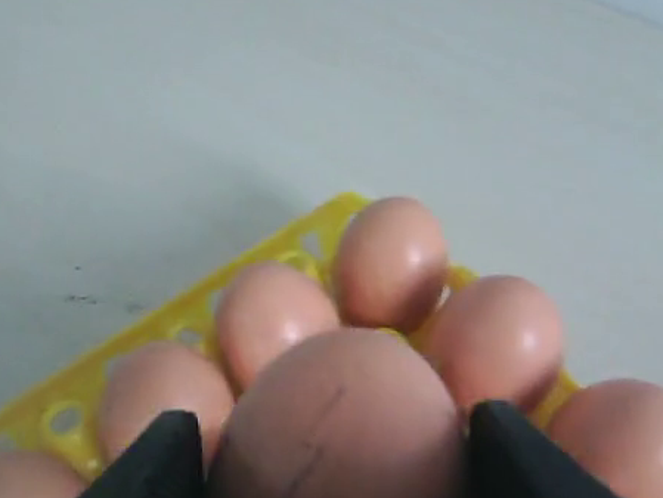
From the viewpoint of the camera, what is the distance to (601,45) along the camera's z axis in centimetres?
43.1

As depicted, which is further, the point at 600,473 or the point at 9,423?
the point at 9,423

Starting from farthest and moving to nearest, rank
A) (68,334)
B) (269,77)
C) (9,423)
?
1. (269,77)
2. (68,334)
3. (9,423)

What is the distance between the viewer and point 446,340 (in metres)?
0.231

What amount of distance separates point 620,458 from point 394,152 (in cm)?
21.5

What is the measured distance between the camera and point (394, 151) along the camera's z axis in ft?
1.246

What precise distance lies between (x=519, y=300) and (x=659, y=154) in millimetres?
194

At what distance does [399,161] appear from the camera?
37.5cm

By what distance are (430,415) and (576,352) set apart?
0.215 metres

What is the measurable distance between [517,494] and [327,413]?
27 millimetres

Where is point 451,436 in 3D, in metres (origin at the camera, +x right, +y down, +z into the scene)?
(0.017, 0.027, 0.106)

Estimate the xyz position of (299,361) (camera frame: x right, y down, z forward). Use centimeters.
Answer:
(-0.5, 1.7, 10.9)

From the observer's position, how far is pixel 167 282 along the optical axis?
0.329m

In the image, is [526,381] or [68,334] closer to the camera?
[526,381]

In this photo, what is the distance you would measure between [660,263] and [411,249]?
0.144 meters

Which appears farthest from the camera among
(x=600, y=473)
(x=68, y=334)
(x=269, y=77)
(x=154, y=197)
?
(x=269, y=77)

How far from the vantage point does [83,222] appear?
35.4 centimetres

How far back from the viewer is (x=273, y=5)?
46.9 cm

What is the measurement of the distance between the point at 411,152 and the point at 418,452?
0.292 meters

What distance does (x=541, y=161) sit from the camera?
1.218 ft

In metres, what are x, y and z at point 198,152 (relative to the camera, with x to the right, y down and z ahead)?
(-0.070, -0.051, 0.383)

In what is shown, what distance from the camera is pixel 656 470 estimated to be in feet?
0.639

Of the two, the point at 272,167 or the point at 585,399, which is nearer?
the point at 585,399
